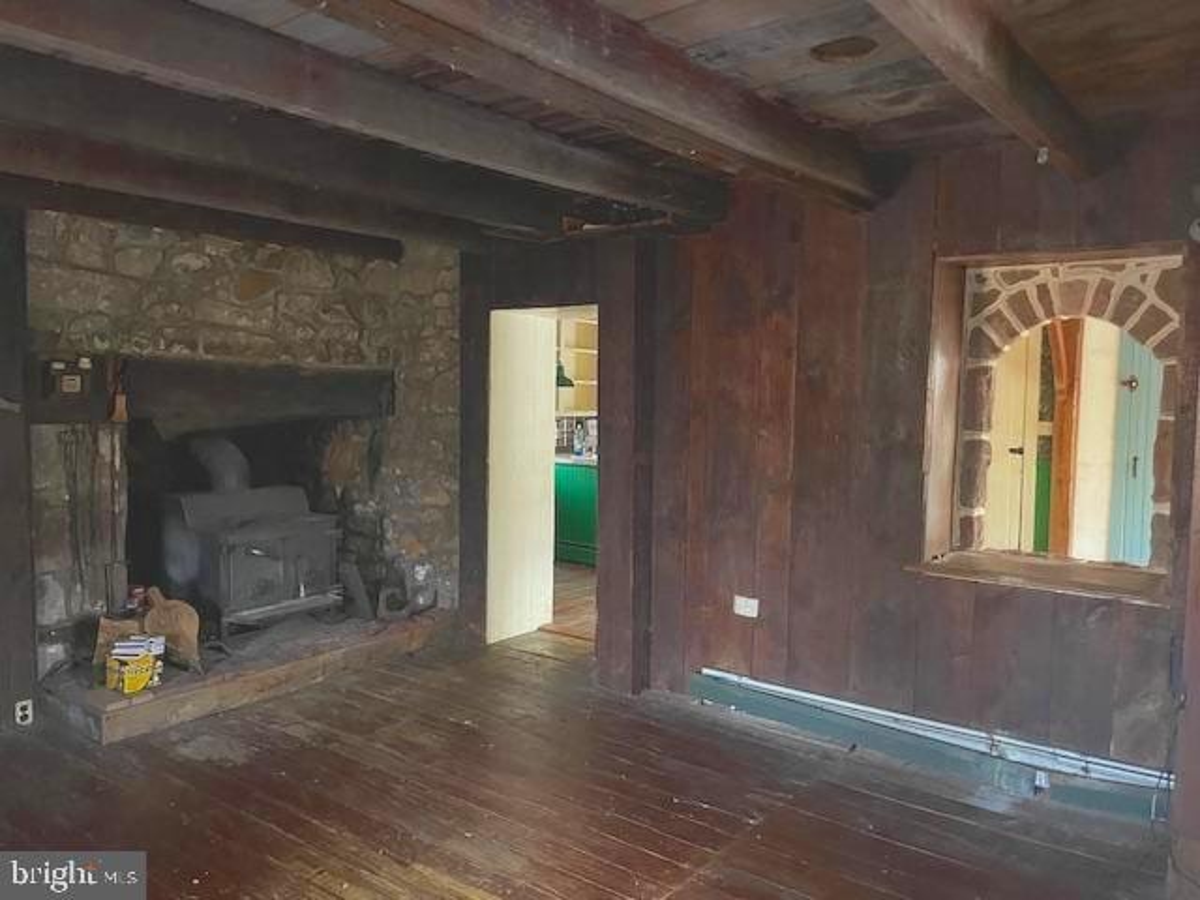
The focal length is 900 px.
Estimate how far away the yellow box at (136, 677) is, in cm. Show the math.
Edge pixels: (105, 666), (161, 666)
Physical span ≈ 21.3 cm
Span in the image = 161 − 105 = 56 px
Depth = focal length × physical span / span in the image = 900 × 21.3 / 56 = 342.3 cm
